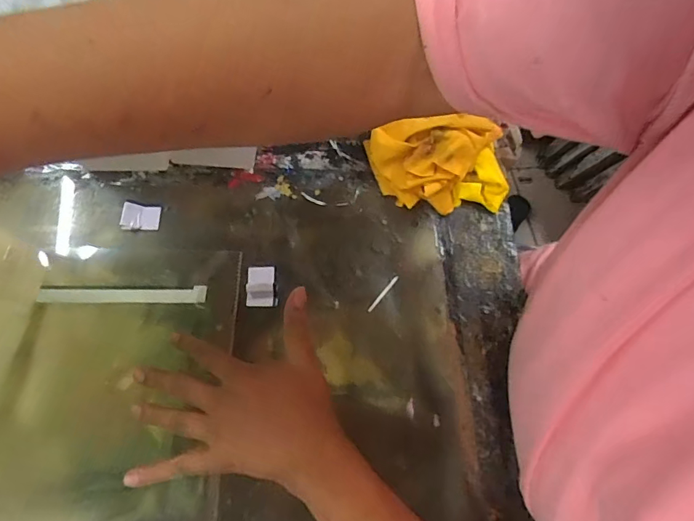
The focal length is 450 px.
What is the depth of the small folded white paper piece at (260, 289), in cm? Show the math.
Edges: (260, 266), (260, 307)
Real span ≈ 4.1 cm
Span in the image = 307 − 266 = 41 px
Distance = focal length × real span / span in the image = 450 × 4.1 / 41 = 45.0 cm
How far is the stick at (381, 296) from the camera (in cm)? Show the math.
Edges: (398, 275), (368, 312)
Real span ≈ 4.9 cm
Span in the image = √((398 − 368)² + (312 − 275)²) = 48 px
Distance = focal length × real span / span in the image = 450 × 4.9 / 48 = 45.9 cm
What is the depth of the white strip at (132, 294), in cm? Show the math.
Edges: (38, 295), (206, 295)
Real span ≈ 16.9 cm
Span in the image = 206 − 38 = 168 px
Distance = focal length × real span / span in the image = 450 × 16.9 / 168 = 45.3 cm
